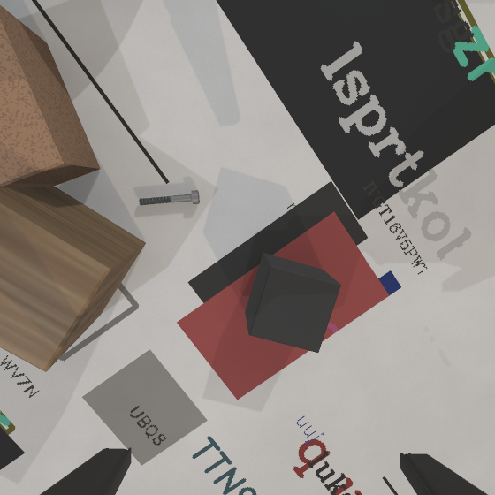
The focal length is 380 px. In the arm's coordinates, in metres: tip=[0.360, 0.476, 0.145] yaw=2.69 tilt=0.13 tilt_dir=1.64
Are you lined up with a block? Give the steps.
Block: at (291, 302)
Spot straight below the gripper: (248, 348)
Error right in the picture ≈ 0.014 m
Error up in the picture ≈ 0.030 m
Picture right, in the arm's axes = (cos(yaw), sin(yaw)) = (cos(2.69), sin(2.69)) = (-0.900, 0.436)
Picture up, in the arm's axes = (-sin(yaw), cos(yaw)) = (-0.436, -0.900)
Move = error right × picture right + error up × picture up = 0.014 × (-0.900, 0.436) + 0.030 × (-0.436, -0.900) = (-0.026, -0.021) m
Goal = tip + move = (0.360, 0.476) + (-0.026, -0.021) = (0.334, 0.455) m
Distance to move = √((-0.026)² + (-0.021)²) = 0.033 m
Lined up (within 0.02 m)? 0.033 ≥ 0.02, so no
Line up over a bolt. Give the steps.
Bolt: at (171, 199)
Spot straight below the gripper: (248, 348)
Error right in the picture ≈ -0.032 m
Error up in the picture ≈ 0.067 m
Picture right, in the arm's axes = (cos(yaw), sin(yaw)) = (cos(2.69), sin(2.69)) = (-0.900, 0.436)
Picture up, in the arm's axes = (-sin(yaw), cos(yaw)) = (-0.436, -0.900)
Move = error right × picture right + error up × picture up = -0.032 × (-0.900, 0.436) + 0.067 × (-0.436, -0.900) = (0.000, -0.074) m
Goal = tip + move = (0.360, 0.476) + (0.000, -0.074) = (0.360, 0.402) m
Distance to move = √(0.000² + (-0.074)²) = 0.074 m
Lined up already (within 0.02 m)? 0.074 ≥ 0.02, so no
